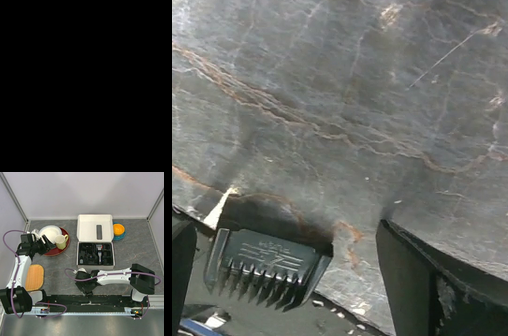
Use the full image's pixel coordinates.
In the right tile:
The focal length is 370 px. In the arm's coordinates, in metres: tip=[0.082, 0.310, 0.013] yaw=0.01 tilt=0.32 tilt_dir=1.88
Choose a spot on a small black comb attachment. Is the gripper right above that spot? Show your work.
Small black comb attachment: at (267, 268)
Where the gripper would land: (286, 228)
Error right in the image ≈ -0.007 m
Error up in the image ≈ -0.012 m
Image right, in the arm's axes = (cos(yaw), sin(yaw)) = (cos(0.01), sin(0.01)) = (1.000, 0.010)
Image up, in the arm's axes = (-sin(yaw), cos(yaw)) = (-0.010, 1.000)
Move = error right × image right + error up × image up = -0.007 × (1.000, 0.010) + (-0.012) × (-0.010, 1.000) = (-0.007, -0.012) m
Target = tip + move = (0.082, 0.310) + (-0.007, -0.012) = (0.075, 0.298) m
Distance to move = √((-0.007)² + (-0.012)²) = 0.014 m
Lined up (within 0.02 m)? 0.014 < 0.02, so yes
